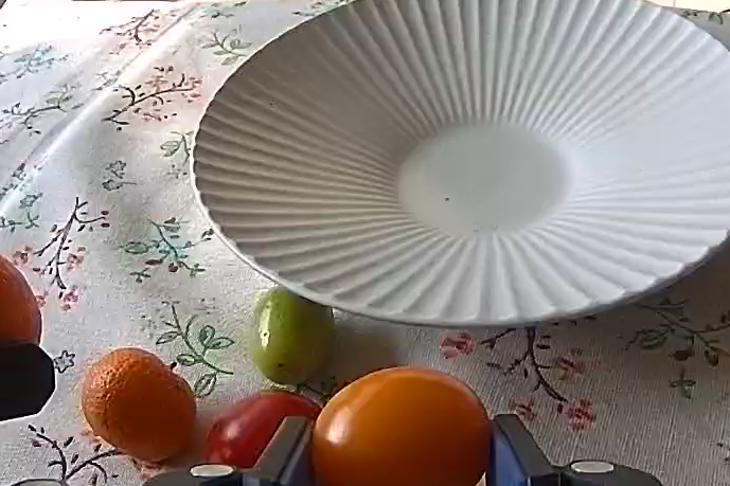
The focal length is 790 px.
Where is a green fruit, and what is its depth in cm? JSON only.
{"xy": [290, 336], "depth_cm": 23.1}
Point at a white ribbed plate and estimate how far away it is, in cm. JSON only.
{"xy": [365, 85], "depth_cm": 31.9}
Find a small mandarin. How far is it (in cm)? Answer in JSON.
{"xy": [139, 405], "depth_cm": 21.0}
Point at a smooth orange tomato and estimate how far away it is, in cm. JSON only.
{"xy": [402, 439], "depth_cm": 13.5}
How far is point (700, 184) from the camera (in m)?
0.241
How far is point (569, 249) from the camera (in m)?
0.244
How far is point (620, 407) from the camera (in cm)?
21.6
